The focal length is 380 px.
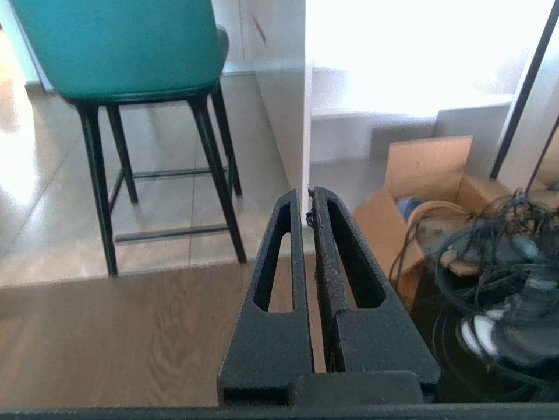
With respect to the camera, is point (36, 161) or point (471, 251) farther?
point (36, 161)

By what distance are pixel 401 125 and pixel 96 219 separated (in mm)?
1148

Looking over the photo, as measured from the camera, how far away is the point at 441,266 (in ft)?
2.458

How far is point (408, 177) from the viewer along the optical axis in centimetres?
107.1

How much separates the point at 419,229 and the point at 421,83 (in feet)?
1.339

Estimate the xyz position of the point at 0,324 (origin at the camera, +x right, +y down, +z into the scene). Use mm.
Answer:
(-749, 306, 994)

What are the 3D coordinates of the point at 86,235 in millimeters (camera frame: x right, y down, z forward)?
(-657, 87, 1272)

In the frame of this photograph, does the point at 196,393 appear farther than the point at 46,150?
No

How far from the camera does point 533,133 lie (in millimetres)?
961

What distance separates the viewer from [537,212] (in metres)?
0.794

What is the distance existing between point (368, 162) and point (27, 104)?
6.787 ft

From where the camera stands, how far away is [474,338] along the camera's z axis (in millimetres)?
615

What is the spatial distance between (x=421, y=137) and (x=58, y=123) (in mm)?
1829

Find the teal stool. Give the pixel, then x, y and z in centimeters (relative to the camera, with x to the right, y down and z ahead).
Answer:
(124,52), at (-30.5, -31.0, 73.8)

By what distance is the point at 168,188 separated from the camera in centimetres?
149.2

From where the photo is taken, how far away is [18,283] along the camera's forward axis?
110.4 cm

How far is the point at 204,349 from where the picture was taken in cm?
91.8
